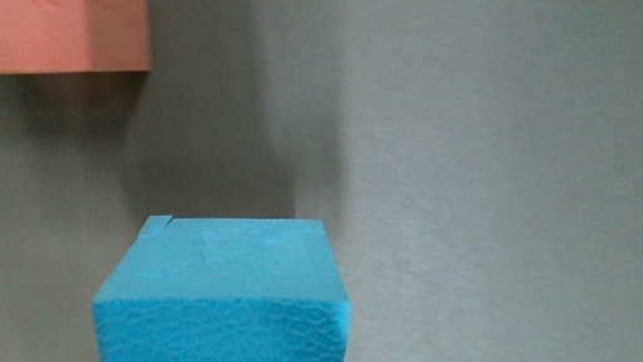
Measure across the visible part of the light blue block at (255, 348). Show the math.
Actual size ≈ 5.7 cm
Endpoints: (100, 348), (344, 348)
Apparent size = 344 − 100 = 244 px
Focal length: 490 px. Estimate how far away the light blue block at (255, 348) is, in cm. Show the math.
Depth = focal length × actual size / apparent size = 490 × 5.7 / 244 = 11.4 cm
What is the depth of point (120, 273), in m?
0.120
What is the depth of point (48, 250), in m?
0.211
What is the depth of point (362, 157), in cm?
19.6
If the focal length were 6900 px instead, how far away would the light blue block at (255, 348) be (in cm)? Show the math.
Depth = focal length × actual size / apparent size = 6900 × 5.7 / 244 = 161.2 cm
